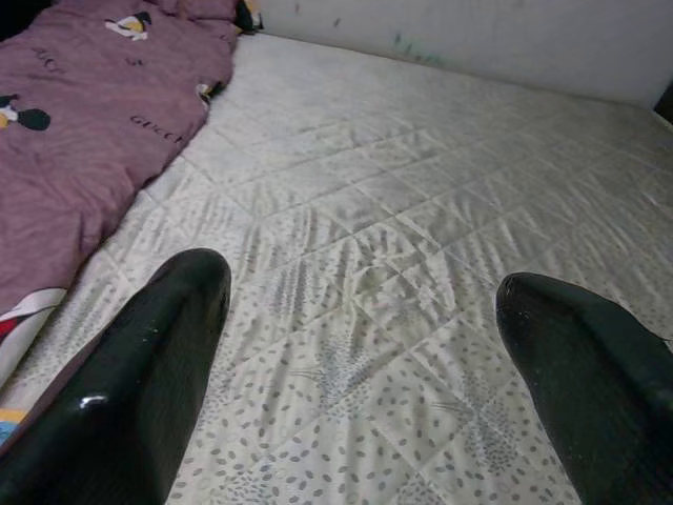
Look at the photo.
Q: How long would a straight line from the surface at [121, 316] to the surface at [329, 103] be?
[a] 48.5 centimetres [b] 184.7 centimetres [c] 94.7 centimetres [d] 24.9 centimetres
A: c
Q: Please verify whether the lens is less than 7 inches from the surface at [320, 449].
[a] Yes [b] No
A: b
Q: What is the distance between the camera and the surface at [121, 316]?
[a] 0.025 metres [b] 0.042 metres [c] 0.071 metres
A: c
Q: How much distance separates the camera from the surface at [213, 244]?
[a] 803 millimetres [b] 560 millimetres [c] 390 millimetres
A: b
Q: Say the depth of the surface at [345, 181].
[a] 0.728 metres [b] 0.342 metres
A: a
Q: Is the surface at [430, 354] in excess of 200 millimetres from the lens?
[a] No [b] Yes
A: b
